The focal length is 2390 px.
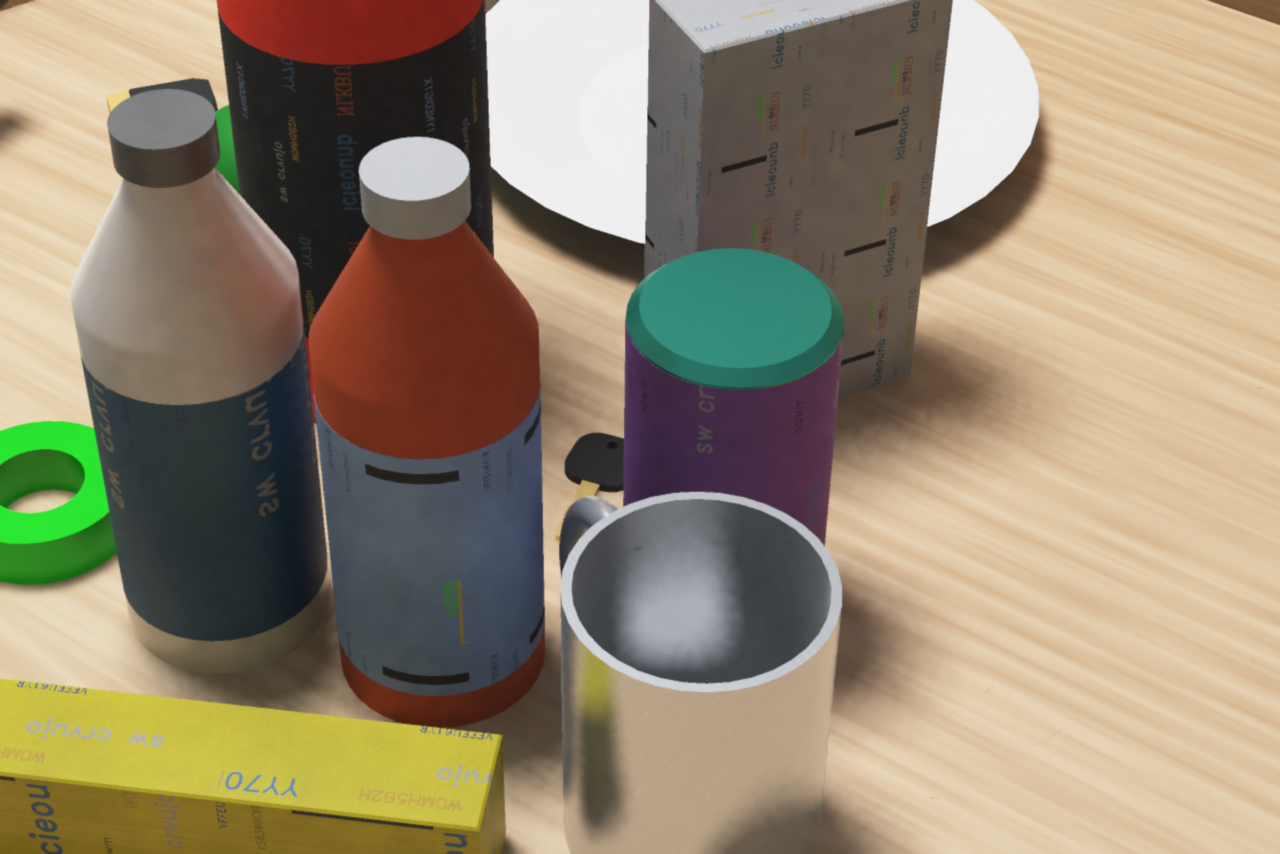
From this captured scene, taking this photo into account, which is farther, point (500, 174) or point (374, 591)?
point (500, 174)

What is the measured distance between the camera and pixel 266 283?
2.268 feet

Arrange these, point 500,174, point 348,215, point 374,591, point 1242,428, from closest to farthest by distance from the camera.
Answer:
point 374,591
point 348,215
point 1242,428
point 500,174

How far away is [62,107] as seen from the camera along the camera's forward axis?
101.1 cm

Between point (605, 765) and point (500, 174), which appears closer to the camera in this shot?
point (605, 765)

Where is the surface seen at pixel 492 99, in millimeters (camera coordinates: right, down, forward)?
(-61, -136, 988)

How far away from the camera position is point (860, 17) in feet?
2.506

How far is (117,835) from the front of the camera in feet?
2.255

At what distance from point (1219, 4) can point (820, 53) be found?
41.3cm

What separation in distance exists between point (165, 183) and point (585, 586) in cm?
16.3

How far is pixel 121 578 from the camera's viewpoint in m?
0.770

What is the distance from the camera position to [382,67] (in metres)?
0.758

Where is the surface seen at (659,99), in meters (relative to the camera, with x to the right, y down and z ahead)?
(0.006, -0.108, 0.787)

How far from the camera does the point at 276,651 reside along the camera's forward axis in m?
0.770

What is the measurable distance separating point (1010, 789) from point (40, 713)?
29.3 cm

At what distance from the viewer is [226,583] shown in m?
0.742

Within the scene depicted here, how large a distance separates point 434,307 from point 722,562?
11.7cm

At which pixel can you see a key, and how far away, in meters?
(595, 466), 0.840 meters
